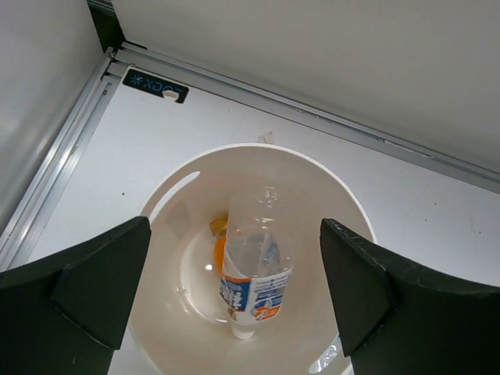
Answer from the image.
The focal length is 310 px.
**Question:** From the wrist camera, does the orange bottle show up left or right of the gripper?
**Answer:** left

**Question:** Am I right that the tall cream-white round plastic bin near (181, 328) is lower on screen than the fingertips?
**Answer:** yes

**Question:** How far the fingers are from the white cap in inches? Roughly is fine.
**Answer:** approximately 8 in

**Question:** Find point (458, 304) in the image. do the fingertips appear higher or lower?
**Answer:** higher

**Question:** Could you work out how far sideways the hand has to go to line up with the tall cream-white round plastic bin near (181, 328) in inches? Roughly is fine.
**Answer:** left by 2 in

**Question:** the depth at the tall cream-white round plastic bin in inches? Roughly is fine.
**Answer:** approximately 11 in

